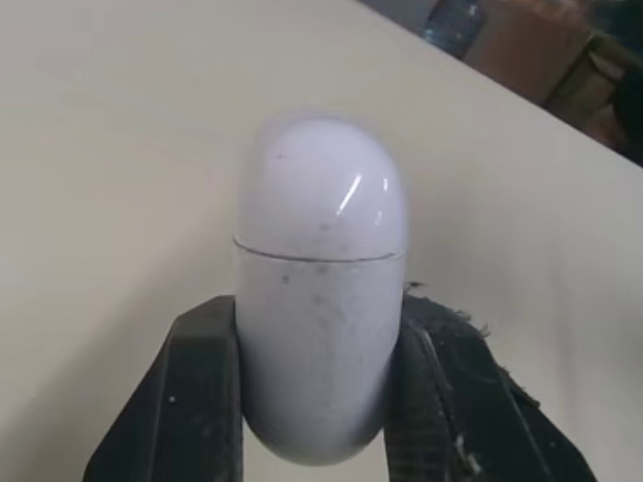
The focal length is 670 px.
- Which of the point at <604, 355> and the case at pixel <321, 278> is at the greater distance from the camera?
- The point at <604, 355>.
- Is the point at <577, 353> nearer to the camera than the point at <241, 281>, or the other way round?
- The point at <241, 281>.
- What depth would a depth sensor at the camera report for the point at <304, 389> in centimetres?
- 7.5 centimetres.
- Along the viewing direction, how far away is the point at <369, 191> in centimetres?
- 7.4 centimetres.
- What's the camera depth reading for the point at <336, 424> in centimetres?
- 7.7 centimetres.
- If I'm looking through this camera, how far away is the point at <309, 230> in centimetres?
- 7.1 centimetres.
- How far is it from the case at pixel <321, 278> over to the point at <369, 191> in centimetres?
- 1.1 centimetres.
